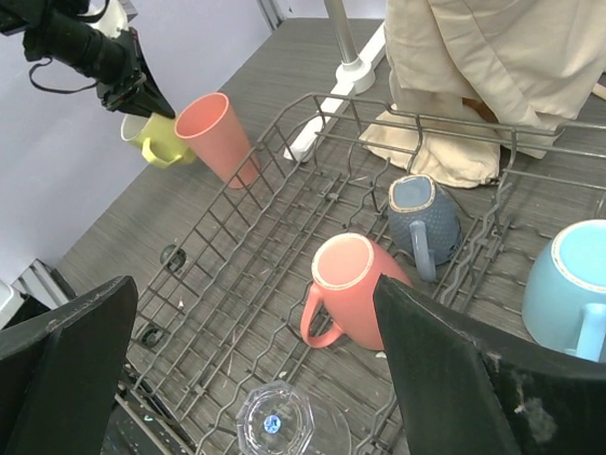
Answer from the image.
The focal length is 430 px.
Operator: If the grey-blue mug near (422, 216) were turned to face the light blue ceramic mug near (566, 300), would it be facing to the right or left in the photo?
1. left
2. right
Robot: 2
Operator: Is 'go left' good advice for getting the gripper to the light blue ceramic mug near (566, 300), judging by the camera view?
1. no
2. yes
Robot: 1
Operator: Without any mirroring error, which side of the gripper does the grey-blue mug near (422, 216) show up on in the camera image, left or right?
1. right
2. left
Robot: 1
Operator: Is 'go left' good advice for getting the gripper to the salmon-pink mug near (348, 265), judging by the camera view?
1. yes
2. no
Robot: 2
